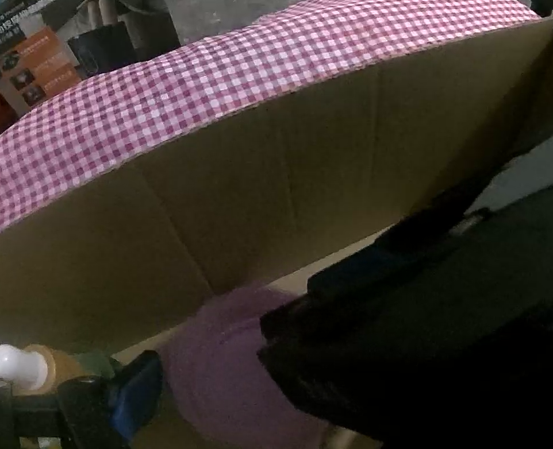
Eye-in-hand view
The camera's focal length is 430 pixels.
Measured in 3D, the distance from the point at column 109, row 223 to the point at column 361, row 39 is 9.2 in.
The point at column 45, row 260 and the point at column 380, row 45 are 10.2 in apart.
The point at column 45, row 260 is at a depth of 5.0 in.
